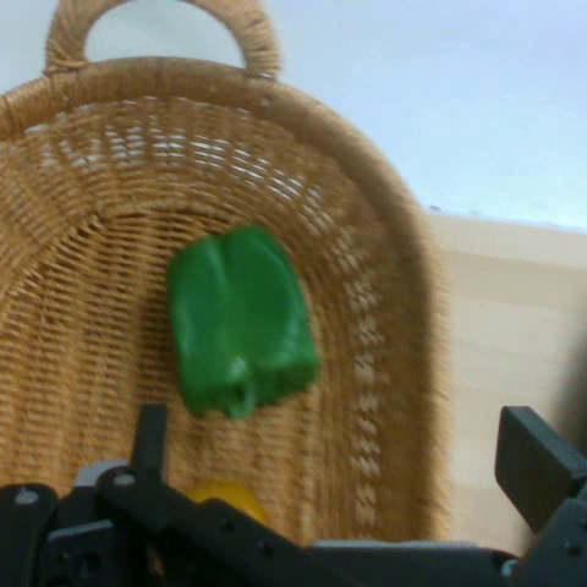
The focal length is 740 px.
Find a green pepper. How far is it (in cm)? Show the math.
Location: (240, 322)
Endpoints: (216, 235), (258, 407)
Apparent size = sqrt((258 - 216)**2 + (407 - 235)**2) = 177 px
True size ~ 8.1 cm
Distance = focal length * true size / apparent size = 740 * 8.1 / 177 = 33.9 cm
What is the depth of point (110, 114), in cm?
37.4
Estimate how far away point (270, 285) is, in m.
0.321
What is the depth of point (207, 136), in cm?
38.0
